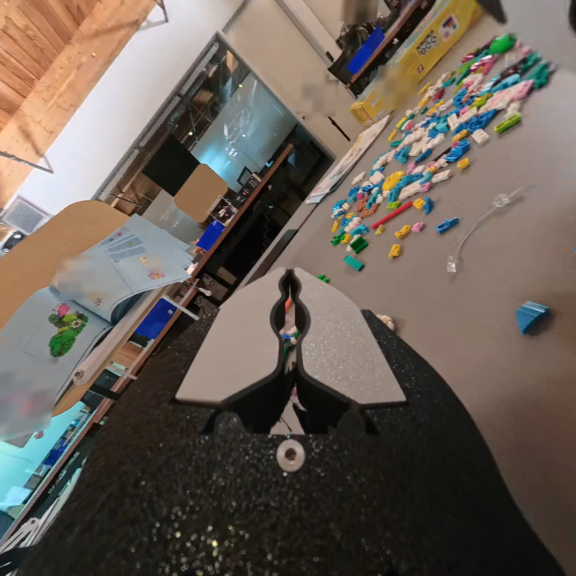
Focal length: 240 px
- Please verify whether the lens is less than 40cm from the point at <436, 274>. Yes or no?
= Yes.
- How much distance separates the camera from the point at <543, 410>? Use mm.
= 91
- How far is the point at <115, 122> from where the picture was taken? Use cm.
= 314.7
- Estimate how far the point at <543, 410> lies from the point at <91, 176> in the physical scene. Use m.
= 4.391
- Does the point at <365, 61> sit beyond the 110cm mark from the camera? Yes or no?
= Yes.
